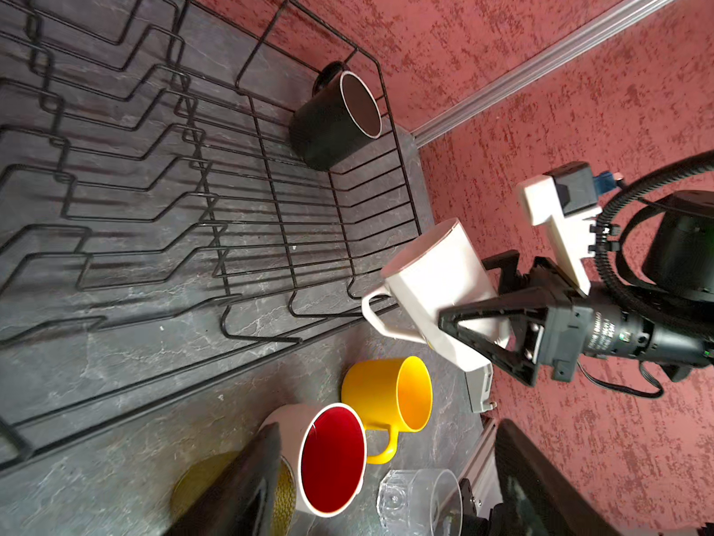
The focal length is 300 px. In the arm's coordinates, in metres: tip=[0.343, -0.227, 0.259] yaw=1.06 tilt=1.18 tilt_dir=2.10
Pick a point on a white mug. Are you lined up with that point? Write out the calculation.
White mug: pixel (436, 278)
Where the gripper would land, going straight down: (132, 432)
Error right in the picture: about 0.106 m
Error up in the picture: about 0.098 m
Picture right, in the arm's axes = (cos(yaw), sin(yaw)) = (cos(1.06), sin(1.06)) = (0.489, 0.872)
Picture up, in the arm's axes = (-sin(yaw), cos(yaw)) = (-0.872, 0.489)
Move = error right * picture right + error up * picture up = 0.106 * (0.489, 0.872) + 0.098 * (-0.872, 0.489) = (-0.034, 0.140) m
Goal = tip + move = (0.343, -0.227) + (-0.034, 0.140) = (0.309, -0.087) m
Length of the move = sqrt((-0.034)^2 + 0.140^2) = 0.144 m
Lined up (within 0.02 m)? 0.144 >= 0.02, so no
